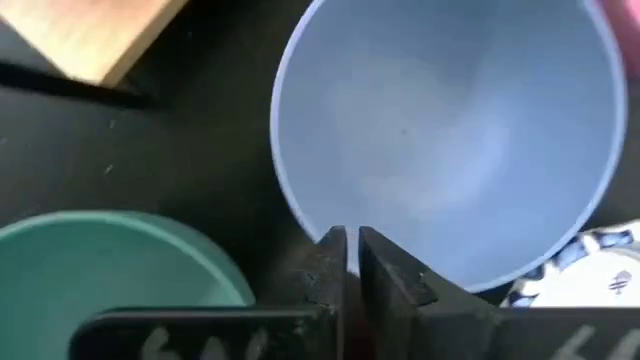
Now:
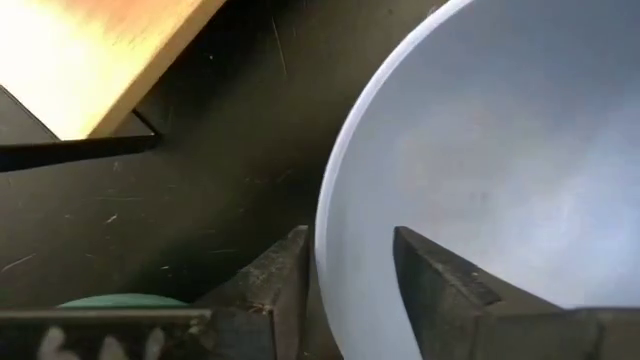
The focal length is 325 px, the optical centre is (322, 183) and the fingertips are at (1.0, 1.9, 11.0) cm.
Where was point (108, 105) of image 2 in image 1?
[116, 57]
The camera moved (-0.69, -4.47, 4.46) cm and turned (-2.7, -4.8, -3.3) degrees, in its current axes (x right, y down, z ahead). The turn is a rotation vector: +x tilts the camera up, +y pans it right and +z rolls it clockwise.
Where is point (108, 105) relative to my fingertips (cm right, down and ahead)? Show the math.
Same point in image 1: (116, 57)
Lens distortion: small
Without the rotation = (116, 57) rotated by (2.7, 4.8, 3.3) degrees = (156, 35)
Shift in y = 35 - 105 = -70 px
Pixels from centre = 35 - 183 = -148 px
Depth = (focal length * move down - pixels from centre * move ahead) / shift = (325 * (-4.47) - (-148) * 4.46) / (-70) = (-1452.75 - (-660.08)) / (-70) = -792.67 / (-70) = 11.3 cm
Right of the camera = (x - centre x) * depth / focal length = (108 - 322) * 11.3 / 325 = -7.4 cm
Down from the camera = (y - centre y) * depth / focal length = (105 - 183) * 11.3 / 325 = -2.7 cm
Offset = (right, down, depth) - fingertips = (-7.4, -2.7, 11.3) - (1.0, 1.9, 11.0) = (-8.4, -4.6, 0.3) cm
Is that point where the fingertips would close? no
